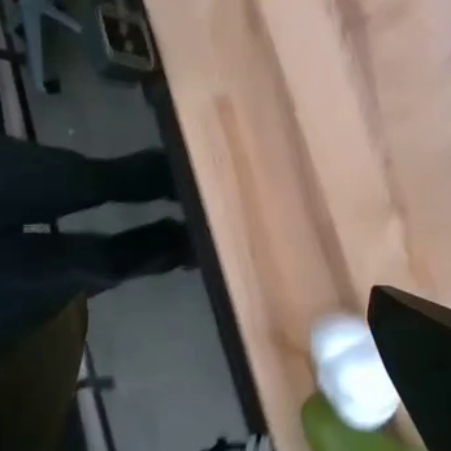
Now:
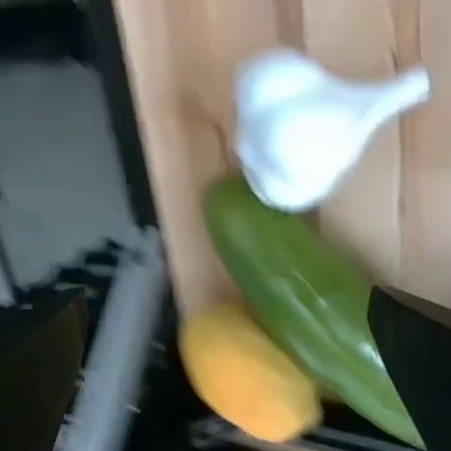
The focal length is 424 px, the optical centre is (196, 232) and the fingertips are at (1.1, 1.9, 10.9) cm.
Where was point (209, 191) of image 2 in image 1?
[304, 411]
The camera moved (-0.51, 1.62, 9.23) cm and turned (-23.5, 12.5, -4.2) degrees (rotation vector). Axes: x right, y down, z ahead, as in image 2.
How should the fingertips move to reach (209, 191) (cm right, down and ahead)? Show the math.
Same point in image 1: (304, 411)
Lens distortion: small
Without the rotation = (304, 411) rotated by (23.5, -12.5, 4.2) degrees = (198, 228)
Parallax in y = 228 − 191 = 37 px
Pixels from centre = 228 − 232 = -4 px
Depth = (focal length × move down − pixels from centre × move ahead) ÷ parallax = (424 × 1.62 − (-4) × 9.23) ÷ 37 = (686.88 − (-36.92)) ÷ 37 = 723.8 ÷ 37 = 19.6 cm
Right of the camera = (x − centre x) × depth ÷ focal length = (209 − 196) × 19.6 ÷ 424 = 0.6 cm
Down from the camera = (y − centre y) × depth ÷ focal length = (191 − 232) × 19.6 ÷ 424 = -1.9 cm
From the fingertips = (right, down, depth) − fingertips = (0.6, -1.9, 19.6) − (1.1, 1.9, 10.9) = (-0.5, -3.8, 8.7) cm
Would closing now pinch that exact spot? no
